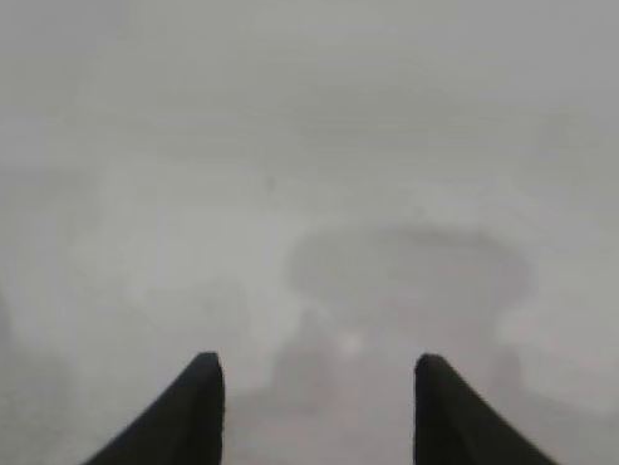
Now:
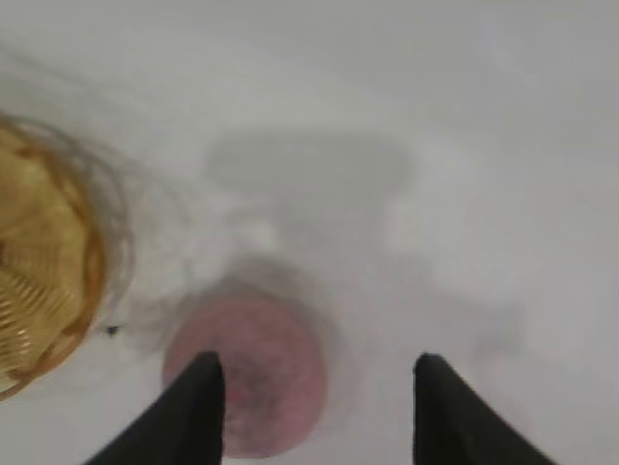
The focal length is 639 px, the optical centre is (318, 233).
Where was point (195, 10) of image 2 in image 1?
[111, 246]
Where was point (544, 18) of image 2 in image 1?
[492, 166]
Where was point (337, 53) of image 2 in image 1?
[268, 257]
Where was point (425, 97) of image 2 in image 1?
[376, 284]
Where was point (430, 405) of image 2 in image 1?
on the gripper
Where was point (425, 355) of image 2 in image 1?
on the gripper
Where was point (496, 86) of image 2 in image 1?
[456, 254]
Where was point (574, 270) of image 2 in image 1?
[616, 463]
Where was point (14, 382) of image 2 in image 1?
out of view
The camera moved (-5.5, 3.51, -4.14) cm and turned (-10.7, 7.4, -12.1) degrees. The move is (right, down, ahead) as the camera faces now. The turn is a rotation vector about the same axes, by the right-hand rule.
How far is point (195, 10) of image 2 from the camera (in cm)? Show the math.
Match in image 1: (111, 246)
Lens distortion: small
Without the rotation = (111, 246) rotated by (10.7, -7.4, 12.1) degrees = (25, 67)
Disparity in x = 25 − 195 = -170 px
Pixels from centre = 25 − 318 = -293 px
Depth = (focal length × move right − pixels from centre × move ahead) / disparity = (639 × (-5.5) − (-293) × (-4.14)) / (-170) = (-3514.5 − 1213.02) / (-170) = -4727.52 / (-170) = 27.8 cm
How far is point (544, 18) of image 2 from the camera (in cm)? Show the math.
Match in image 1: (492, 166)
Lens distortion: small
Without the rotation = (492, 166) rotated by (10.7, -7.4, 12.1) degrees = (433, 76)
Disparity in x = 433 − 544 = -111 px
Pixels from centre = 433 − 318 = 115 px
Depth = (focal length × move right − pixels from centre × move ahead) / disparity = (639 × (-5.5) − 115 × (-4.14)) / (-111) = (-3514.5 − (-476.1)) / (-111) = -3038.4 / (-111) = 27.4 cm
